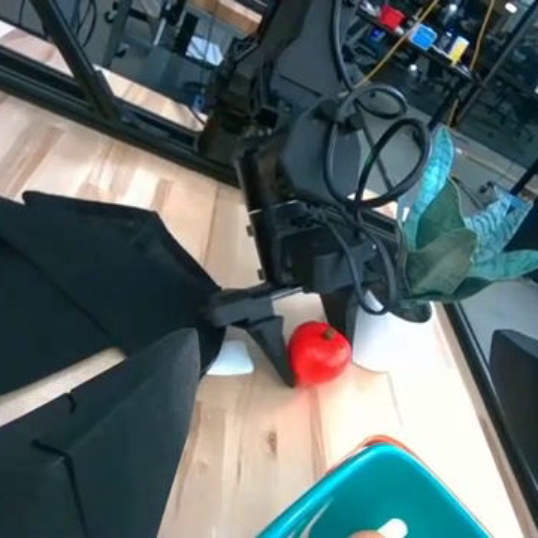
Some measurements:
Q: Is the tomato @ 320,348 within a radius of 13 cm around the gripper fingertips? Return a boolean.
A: False
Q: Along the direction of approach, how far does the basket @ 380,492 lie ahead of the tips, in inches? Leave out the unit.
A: 5.9
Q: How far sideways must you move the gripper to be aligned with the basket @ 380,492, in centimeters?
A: 3.4 to the right
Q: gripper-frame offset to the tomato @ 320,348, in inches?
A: 0.1 to the left, 6.2 down, 10.6 forward
